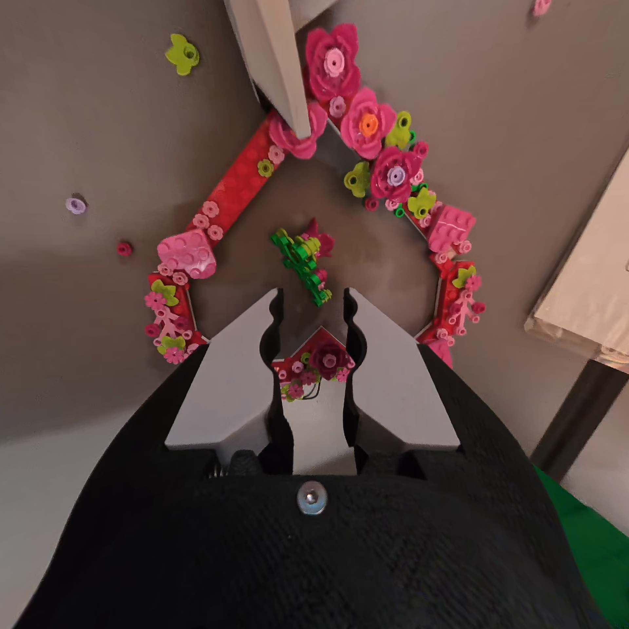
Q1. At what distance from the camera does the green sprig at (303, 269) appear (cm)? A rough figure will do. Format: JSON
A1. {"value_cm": 14}

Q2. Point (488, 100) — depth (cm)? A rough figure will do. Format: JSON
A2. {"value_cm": 15}

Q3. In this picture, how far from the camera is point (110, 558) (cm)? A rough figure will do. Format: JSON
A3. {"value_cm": 4}

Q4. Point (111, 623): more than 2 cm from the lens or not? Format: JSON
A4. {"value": true}

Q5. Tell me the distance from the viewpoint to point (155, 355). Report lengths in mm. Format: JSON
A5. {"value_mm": 170}

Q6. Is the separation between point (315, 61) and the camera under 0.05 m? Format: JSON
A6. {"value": false}

